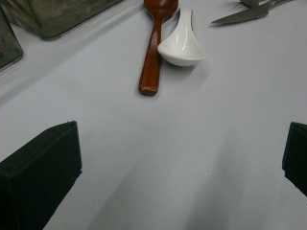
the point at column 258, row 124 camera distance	158 mm.
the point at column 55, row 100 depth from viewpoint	160 mm.
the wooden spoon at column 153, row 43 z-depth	199 mm.
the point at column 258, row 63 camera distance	205 mm.
